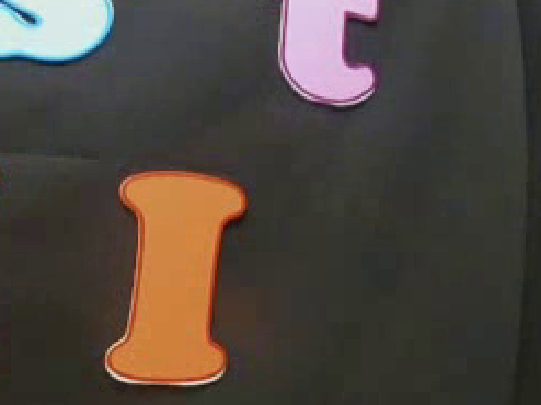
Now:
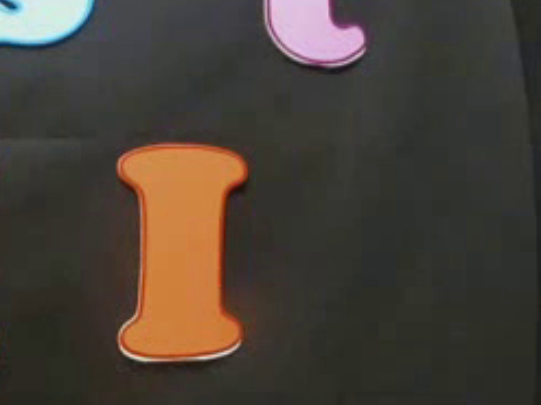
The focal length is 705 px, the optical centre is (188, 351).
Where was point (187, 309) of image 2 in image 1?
[175, 335]
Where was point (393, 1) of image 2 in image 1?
[406, 44]
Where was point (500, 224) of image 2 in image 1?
[488, 270]
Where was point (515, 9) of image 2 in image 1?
[526, 59]
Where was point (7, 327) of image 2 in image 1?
out of view
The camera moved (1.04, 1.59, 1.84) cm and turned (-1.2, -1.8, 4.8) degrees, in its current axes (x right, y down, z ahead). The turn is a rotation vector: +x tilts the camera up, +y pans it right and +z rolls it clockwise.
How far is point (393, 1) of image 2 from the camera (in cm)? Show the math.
Same point in image 1: (406, 44)
Lens distortion: too large to triangulate
Depth ≈ 94.0 cm
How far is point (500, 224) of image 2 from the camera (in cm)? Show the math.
Same point in image 1: (488, 270)
Lens distortion: too large to triangulate
Depth ≈ 101.0 cm
